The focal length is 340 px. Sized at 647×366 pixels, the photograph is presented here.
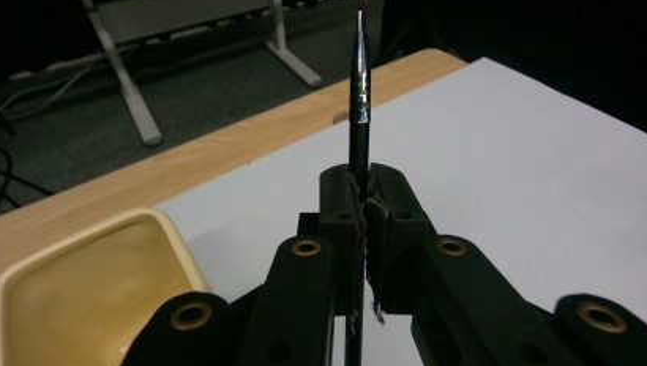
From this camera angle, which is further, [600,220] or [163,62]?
[163,62]

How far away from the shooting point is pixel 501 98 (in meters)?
0.445

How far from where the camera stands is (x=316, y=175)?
13.91 inches

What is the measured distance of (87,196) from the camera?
363 mm

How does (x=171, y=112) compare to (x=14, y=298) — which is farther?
(x=171, y=112)

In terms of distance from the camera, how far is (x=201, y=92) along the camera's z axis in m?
1.589

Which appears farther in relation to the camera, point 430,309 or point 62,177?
point 62,177

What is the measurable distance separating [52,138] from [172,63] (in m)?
0.657

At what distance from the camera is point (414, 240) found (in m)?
0.079

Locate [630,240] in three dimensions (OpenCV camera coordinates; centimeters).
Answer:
(27.1, 5.1, 29.8)

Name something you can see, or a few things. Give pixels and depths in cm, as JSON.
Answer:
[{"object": "cream-coloured dish", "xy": [89, 284], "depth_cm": 19.3}, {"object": "counter", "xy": [188, 161], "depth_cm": 39.8}, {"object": "thin black brush", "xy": [359, 81], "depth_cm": 9.9}, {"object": "white sheet", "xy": [531, 169], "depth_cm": 35.7}]

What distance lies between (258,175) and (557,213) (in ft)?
0.959

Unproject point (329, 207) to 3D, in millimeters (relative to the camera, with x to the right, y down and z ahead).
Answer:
(1, 6, 85)

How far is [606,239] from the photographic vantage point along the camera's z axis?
29.9 cm

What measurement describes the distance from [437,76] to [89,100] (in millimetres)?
1622

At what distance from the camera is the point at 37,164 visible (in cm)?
128.1

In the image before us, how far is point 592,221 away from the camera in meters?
0.312

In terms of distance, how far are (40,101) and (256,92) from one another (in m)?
0.972
